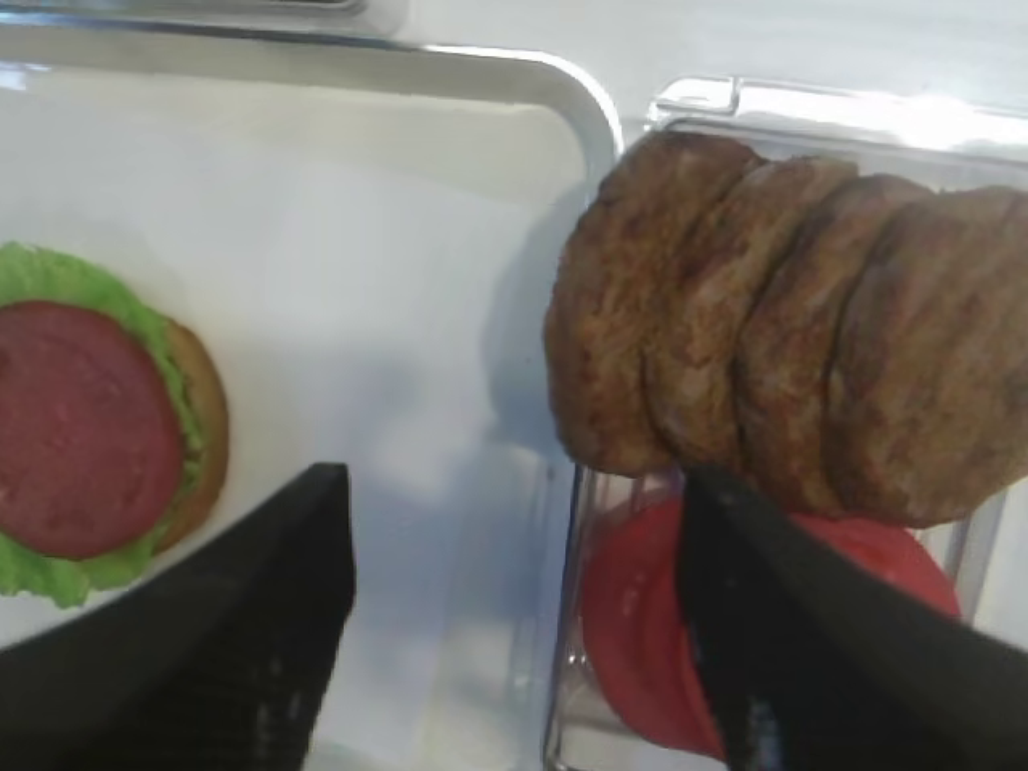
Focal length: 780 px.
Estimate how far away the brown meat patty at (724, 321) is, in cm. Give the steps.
Real size ≈ 7.7 cm
Endpoints: (676, 448), (787, 160)
Apparent size = √((787 - 676)² + (448 - 160)²) = 309 px
Depth = focal length · real size / apparent size = 780 · 7.7 / 309 = 19.4 cm
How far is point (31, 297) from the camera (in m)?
0.25
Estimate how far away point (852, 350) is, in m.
0.18
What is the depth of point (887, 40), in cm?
22.9
